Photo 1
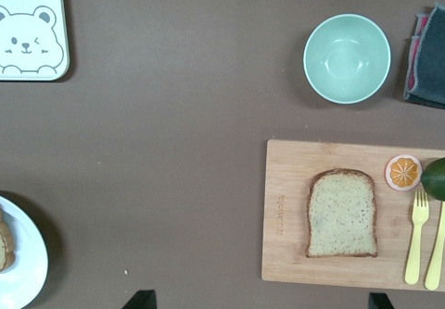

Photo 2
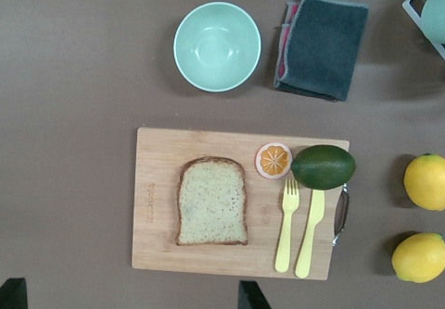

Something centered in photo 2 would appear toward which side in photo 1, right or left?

right

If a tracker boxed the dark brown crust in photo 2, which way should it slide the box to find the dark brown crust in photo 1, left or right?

right

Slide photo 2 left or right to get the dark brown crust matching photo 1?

right

